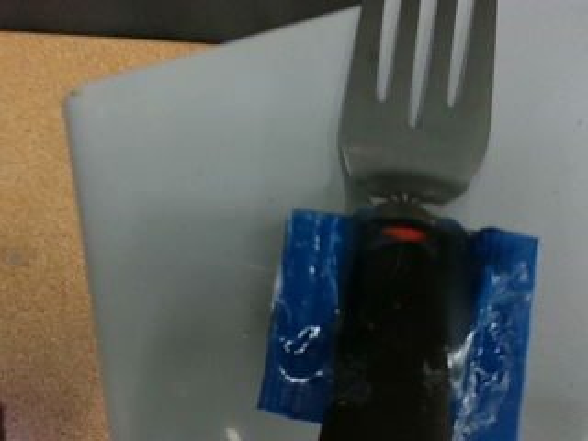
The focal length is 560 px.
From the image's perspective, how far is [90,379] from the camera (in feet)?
1.31

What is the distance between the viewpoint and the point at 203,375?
0.15 m

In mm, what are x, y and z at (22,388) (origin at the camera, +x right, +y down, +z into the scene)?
(-200, 120, 403)

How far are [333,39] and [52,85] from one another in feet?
1.23

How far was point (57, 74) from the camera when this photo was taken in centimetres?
48.2

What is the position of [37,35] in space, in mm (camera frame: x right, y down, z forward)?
(-233, -161, 496)

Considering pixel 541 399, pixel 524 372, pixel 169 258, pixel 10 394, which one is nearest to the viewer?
pixel 524 372

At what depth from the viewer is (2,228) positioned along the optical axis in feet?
1.45

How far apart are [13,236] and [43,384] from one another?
118mm

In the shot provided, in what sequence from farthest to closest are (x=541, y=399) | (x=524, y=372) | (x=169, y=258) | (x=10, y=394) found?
(x=10, y=394) → (x=169, y=258) → (x=541, y=399) → (x=524, y=372)

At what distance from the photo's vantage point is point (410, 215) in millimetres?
133

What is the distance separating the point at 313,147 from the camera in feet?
0.56

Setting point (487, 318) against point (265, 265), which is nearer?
point (487, 318)

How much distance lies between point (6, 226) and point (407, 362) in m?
0.43

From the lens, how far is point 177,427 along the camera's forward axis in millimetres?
149

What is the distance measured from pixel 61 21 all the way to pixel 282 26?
0.642ft

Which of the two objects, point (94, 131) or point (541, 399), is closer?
point (541, 399)

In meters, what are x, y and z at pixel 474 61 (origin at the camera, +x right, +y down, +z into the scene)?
(0.052, -0.048, 0.173)

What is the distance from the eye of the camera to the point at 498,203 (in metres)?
0.16

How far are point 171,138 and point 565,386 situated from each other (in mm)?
131

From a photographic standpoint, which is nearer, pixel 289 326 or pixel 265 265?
pixel 289 326

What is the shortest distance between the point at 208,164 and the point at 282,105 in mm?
30

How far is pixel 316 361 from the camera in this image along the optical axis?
0.11 metres
